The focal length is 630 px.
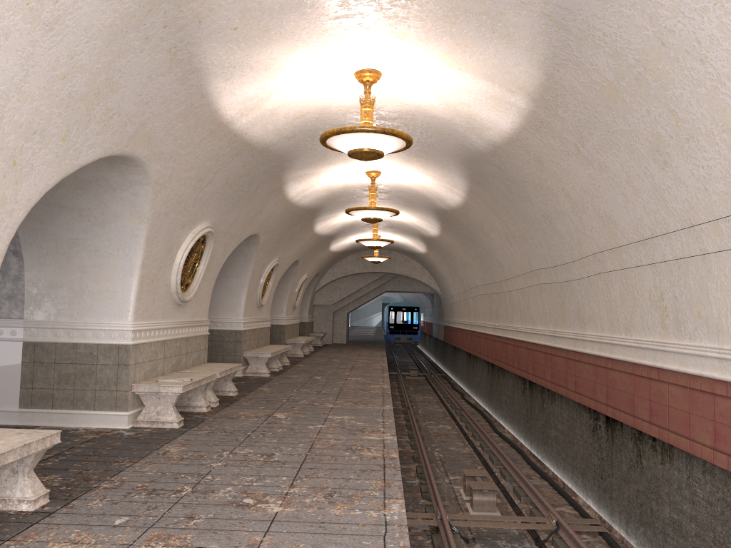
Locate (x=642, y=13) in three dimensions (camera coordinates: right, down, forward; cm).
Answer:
(178, -167, 406)

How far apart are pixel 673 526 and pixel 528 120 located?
13.8ft

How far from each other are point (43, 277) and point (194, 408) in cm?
261

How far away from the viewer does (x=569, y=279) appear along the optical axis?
8626mm

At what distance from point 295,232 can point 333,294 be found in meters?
12.2

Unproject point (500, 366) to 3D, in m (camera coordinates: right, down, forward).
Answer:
(2.98, 2.05, 14.03)

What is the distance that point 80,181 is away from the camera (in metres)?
6.75

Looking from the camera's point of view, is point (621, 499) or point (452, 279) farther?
point (452, 279)

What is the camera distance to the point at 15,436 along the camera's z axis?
14.3 ft

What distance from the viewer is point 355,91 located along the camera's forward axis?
7416mm

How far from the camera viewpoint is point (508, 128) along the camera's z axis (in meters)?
7.21

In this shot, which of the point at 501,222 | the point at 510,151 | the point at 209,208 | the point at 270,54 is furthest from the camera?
the point at 501,222

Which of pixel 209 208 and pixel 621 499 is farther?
pixel 209 208

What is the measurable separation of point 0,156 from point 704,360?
5555 millimetres

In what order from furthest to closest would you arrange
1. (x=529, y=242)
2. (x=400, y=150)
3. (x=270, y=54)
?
(x=529, y=242) → (x=400, y=150) → (x=270, y=54)

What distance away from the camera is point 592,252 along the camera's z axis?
7484 mm

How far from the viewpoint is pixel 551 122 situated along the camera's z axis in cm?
632

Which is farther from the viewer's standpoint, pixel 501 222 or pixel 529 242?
pixel 501 222

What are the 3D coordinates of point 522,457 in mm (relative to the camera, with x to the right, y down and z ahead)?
(2729, 3189, 11025)

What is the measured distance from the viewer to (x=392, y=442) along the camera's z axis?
22.9 feet

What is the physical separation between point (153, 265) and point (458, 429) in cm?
862

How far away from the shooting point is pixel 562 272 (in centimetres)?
883

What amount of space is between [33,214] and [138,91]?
2755 mm
